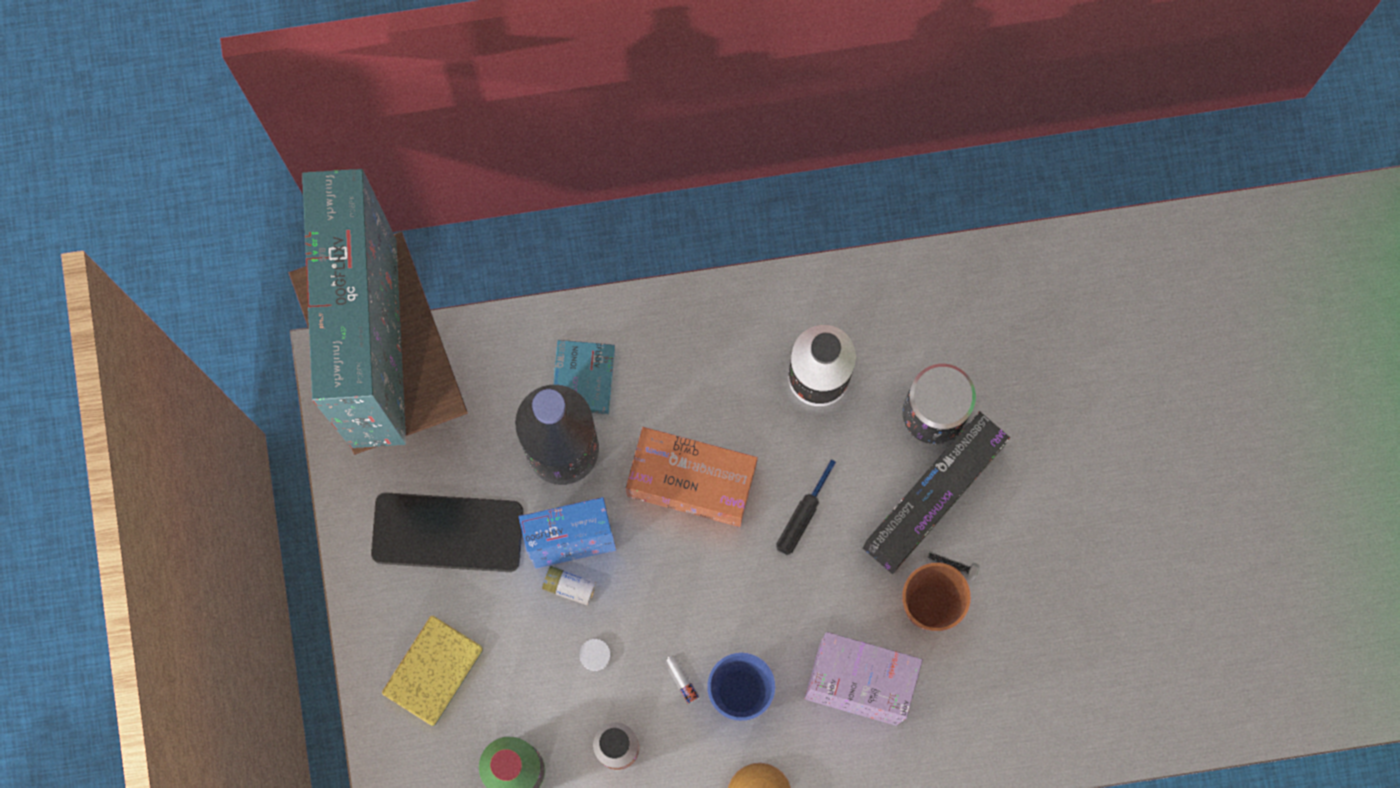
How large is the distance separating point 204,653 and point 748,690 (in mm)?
553

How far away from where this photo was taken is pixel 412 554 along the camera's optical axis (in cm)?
316.5

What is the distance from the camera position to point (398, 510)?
317.2 cm

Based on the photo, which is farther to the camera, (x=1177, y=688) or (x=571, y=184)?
(x=571, y=184)

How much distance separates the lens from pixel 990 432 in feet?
10.200

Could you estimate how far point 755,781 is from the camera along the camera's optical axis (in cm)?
308.0

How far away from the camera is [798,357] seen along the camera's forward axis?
120.80 inches

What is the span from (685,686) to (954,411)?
393 mm

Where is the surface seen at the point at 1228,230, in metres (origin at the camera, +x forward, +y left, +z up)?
(3.225, -0.552, 0.171)

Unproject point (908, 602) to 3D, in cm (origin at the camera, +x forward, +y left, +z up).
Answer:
(316.2, -21.4, -21.4)

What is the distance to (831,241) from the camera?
3953 millimetres

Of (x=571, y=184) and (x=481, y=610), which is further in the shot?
(x=571, y=184)

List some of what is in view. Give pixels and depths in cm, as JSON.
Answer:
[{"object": "can", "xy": [938, 403], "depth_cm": 307.4}, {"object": "box", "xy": [586, 371], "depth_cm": 318.2}]

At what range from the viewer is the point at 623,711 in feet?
10.330

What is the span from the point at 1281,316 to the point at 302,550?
1.328 m

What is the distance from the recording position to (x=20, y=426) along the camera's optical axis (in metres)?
3.916

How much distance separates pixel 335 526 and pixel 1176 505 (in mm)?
867
